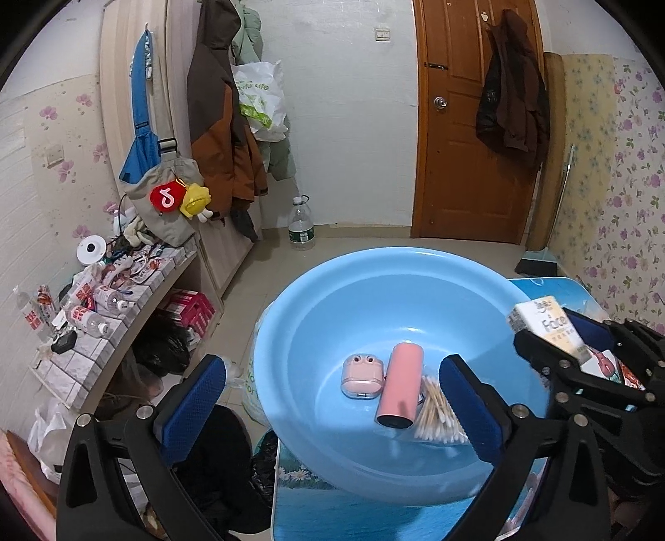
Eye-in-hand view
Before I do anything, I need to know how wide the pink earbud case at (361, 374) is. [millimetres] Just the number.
41

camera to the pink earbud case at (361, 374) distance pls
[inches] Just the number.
9.1

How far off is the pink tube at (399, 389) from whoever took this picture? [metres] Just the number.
0.214

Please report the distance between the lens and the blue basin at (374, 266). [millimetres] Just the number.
282

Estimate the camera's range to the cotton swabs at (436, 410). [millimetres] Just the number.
189

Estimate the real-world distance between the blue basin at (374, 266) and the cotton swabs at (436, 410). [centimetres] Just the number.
16.5

